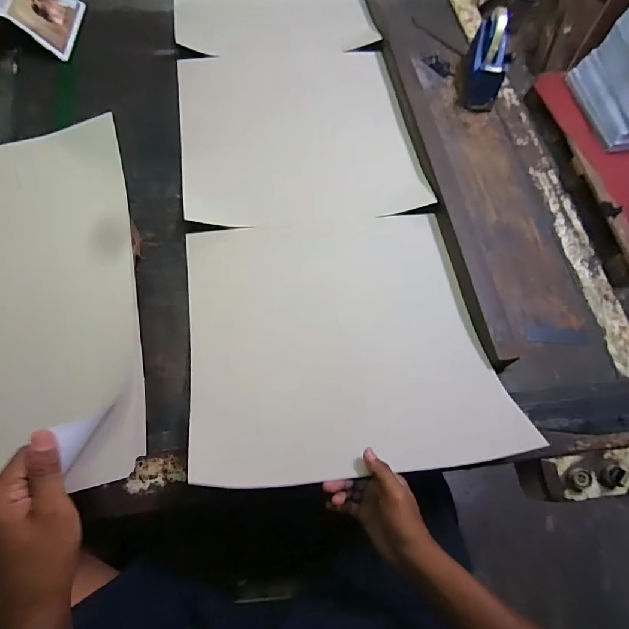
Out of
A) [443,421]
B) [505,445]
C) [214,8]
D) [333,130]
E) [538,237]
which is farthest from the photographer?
[214,8]

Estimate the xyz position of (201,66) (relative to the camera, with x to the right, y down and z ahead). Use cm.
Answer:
(-24.6, -52.7, 90.4)

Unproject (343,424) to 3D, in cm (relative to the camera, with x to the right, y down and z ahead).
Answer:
(5.6, 21.8, 78.1)

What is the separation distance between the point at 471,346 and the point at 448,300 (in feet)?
0.289

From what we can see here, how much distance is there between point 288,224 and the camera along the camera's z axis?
2.600 ft

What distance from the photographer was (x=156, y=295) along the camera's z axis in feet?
2.096

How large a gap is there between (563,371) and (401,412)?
0.853 feet

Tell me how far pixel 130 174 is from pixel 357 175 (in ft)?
1.380

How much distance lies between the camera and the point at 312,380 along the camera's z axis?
0.806 m

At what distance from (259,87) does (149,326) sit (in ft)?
1.958

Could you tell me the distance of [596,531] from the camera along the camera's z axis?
1.304m

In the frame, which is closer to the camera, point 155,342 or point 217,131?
point 155,342

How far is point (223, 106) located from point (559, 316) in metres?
0.752

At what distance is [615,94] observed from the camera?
186.7 cm

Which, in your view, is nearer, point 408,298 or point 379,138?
point 408,298

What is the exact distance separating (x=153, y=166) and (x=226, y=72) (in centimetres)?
31.5

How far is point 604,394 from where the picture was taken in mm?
630

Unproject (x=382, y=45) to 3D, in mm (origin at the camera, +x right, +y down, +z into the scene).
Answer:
(146, -583, 954)

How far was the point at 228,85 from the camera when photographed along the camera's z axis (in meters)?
0.896

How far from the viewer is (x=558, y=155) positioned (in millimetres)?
2122

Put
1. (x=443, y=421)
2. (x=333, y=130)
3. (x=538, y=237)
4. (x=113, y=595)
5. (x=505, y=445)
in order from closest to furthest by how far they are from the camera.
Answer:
(x=113, y=595), (x=505, y=445), (x=443, y=421), (x=538, y=237), (x=333, y=130)

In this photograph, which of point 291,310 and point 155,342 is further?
point 291,310

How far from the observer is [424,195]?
0.761m
